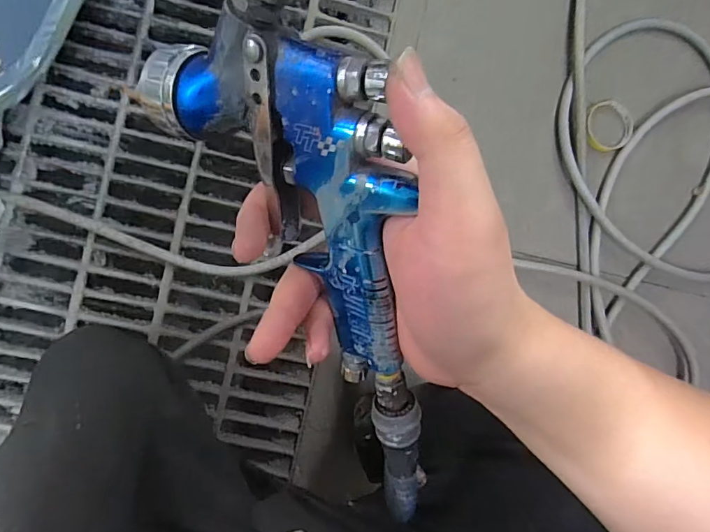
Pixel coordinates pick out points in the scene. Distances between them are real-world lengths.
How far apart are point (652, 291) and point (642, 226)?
12.4 centimetres

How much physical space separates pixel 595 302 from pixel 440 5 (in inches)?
23.00

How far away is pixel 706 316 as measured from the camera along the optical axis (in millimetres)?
919

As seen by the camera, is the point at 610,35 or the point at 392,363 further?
the point at 610,35

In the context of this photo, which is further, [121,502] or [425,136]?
[121,502]

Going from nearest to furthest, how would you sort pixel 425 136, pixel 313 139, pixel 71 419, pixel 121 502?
pixel 425 136 → pixel 313 139 → pixel 121 502 → pixel 71 419

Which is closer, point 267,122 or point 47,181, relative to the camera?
point 267,122

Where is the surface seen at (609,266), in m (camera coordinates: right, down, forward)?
(0.470, 0.000, 0.854)

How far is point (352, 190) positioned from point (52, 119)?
75.1 centimetres

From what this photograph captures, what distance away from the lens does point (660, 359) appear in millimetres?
910

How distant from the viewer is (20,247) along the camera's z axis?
0.734m

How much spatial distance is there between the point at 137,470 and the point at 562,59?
0.855m

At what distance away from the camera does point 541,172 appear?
810mm

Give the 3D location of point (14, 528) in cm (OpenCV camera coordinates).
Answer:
(-35.6, 27.3, 47.5)

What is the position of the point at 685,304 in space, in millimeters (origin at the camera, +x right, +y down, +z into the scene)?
(635, 73, 892)

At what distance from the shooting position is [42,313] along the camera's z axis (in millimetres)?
737

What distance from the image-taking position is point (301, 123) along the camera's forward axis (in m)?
0.185

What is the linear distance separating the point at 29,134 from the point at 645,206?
3.587ft

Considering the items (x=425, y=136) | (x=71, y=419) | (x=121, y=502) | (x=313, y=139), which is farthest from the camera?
(x=71, y=419)

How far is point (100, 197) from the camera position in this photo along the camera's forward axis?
73.9 centimetres

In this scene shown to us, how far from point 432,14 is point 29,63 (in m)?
0.595

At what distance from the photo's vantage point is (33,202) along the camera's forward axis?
0.719 meters

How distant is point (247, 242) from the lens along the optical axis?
213 mm
